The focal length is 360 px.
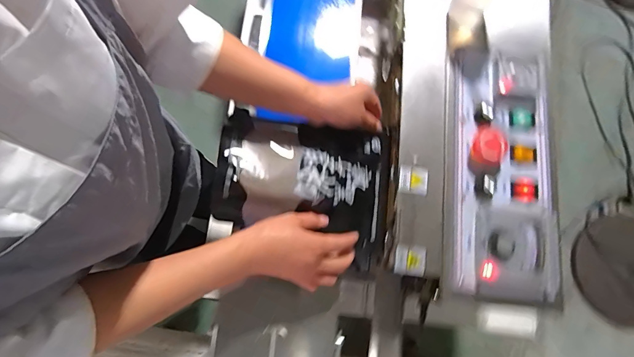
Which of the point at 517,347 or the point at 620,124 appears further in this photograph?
the point at 620,124

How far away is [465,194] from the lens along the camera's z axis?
403 millimetres

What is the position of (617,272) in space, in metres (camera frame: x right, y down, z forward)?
(1.099, 0.346, 1.310)

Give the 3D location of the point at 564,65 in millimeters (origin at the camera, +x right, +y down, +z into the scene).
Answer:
(1043, -475, 1506)

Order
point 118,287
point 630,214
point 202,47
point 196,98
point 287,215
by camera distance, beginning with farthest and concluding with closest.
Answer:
point 630,214 → point 196,98 → point 287,215 → point 202,47 → point 118,287

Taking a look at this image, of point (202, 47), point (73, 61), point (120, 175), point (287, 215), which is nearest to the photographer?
point (73, 61)

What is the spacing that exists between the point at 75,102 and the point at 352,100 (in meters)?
0.302

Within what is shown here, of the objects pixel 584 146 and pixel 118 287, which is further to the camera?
pixel 584 146

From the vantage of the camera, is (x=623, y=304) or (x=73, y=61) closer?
(x=73, y=61)

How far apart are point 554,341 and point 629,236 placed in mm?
545

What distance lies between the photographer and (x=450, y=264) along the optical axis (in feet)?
1.289

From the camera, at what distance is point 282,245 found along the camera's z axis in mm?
393

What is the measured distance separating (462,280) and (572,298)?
1.322 m

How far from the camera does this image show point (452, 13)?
45.0 cm

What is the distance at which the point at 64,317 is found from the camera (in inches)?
11.79

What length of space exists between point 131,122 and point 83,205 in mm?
69

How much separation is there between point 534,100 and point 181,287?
44.8 centimetres

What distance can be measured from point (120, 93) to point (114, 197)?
7.7 centimetres

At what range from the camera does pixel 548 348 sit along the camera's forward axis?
1.330 m

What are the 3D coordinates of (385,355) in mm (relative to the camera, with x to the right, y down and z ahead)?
(86, 221, 447)

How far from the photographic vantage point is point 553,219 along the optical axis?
39.2 cm

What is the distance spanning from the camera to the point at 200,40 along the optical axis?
380 mm

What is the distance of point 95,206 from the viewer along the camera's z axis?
0.822 feet
